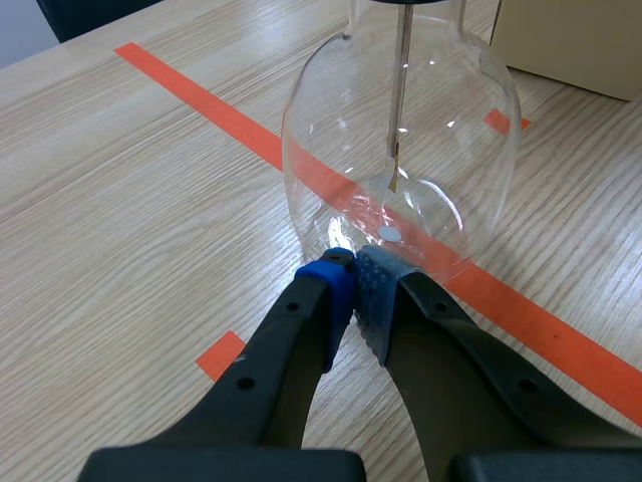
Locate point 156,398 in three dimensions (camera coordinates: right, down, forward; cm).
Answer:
(-6.9, 6.1, 16.1)

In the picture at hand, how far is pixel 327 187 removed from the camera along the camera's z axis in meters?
0.141

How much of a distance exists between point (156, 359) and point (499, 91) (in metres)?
0.171

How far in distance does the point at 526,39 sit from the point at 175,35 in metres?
0.300

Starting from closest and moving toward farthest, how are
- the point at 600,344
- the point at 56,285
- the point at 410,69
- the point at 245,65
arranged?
1. the point at 410,69
2. the point at 600,344
3. the point at 56,285
4. the point at 245,65

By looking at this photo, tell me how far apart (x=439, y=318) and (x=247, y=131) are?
216mm

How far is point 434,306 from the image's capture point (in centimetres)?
8.9

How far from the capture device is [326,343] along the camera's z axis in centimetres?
10.9

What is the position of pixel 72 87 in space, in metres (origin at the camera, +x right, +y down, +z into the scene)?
(-0.210, -0.135, 0.326)

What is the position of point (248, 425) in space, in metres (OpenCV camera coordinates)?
(-0.011, 0.026, 0.058)

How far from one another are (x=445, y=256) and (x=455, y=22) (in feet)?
0.326

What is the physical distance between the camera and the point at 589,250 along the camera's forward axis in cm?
18.3

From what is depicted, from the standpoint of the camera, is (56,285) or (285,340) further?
(56,285)

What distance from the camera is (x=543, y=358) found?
0.155m

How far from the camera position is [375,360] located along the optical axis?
0.161m

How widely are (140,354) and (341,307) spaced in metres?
0.109

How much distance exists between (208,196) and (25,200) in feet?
0.397

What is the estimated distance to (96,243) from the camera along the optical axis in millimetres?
216

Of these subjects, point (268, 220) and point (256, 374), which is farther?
point (268, 220)

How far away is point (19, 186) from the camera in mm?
254

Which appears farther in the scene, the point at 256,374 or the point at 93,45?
the point at 93,45

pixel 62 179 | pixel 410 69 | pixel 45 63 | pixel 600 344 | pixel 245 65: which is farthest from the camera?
pixel 45 63

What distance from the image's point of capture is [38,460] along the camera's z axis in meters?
0.151
